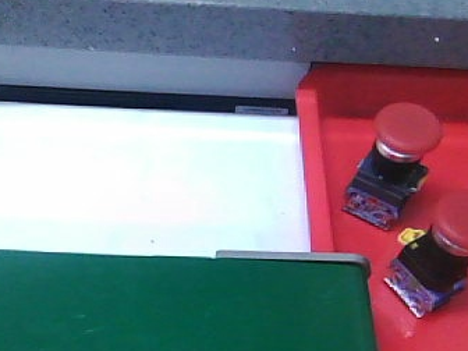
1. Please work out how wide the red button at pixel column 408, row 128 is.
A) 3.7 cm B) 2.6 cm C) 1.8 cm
A
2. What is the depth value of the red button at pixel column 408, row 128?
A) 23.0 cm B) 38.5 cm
B
